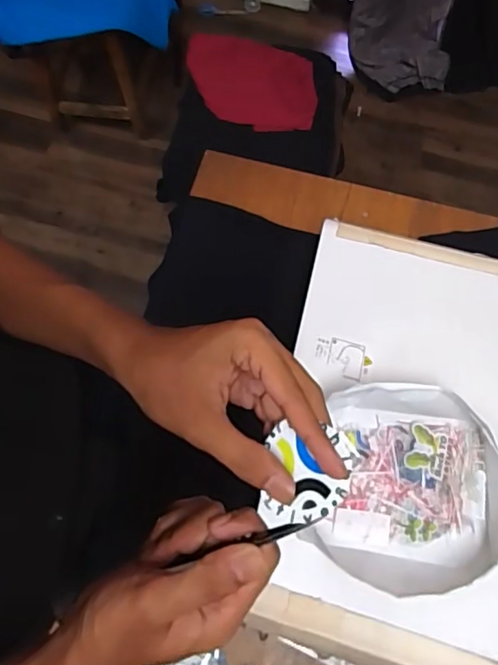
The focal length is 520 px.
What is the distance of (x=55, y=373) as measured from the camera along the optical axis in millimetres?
598

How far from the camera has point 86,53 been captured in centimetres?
158.4

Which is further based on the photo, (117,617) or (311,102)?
(311,102)

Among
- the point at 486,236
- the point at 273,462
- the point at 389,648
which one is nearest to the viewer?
the point at 273,462

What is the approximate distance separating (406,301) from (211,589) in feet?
1.262

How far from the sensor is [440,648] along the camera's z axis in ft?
1.707

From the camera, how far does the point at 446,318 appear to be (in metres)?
0.603

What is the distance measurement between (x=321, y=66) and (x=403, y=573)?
3.500 ft

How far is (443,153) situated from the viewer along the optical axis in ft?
5.769

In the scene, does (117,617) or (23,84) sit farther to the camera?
(23,84)

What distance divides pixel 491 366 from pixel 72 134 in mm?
1609

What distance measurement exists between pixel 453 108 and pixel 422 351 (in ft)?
5.474

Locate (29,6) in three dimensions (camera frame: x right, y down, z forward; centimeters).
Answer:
(-59.6, -87.2, 122.8)

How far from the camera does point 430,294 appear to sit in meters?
0.608

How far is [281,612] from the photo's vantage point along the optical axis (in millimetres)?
530

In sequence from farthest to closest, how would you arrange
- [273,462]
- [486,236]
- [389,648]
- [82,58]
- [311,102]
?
[82,58] > [311,102] > [486,236] > [389,648] > [273,462]

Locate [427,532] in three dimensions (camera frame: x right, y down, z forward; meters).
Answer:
(0.160, 0.163, 0.530)

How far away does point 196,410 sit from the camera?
333mm

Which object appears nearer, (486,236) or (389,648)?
(389,648)

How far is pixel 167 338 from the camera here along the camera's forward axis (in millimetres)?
350

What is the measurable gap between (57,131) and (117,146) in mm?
233

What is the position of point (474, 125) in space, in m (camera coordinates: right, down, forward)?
(0.864, -0.797, 1.841)

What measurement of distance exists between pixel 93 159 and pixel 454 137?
4.349ft
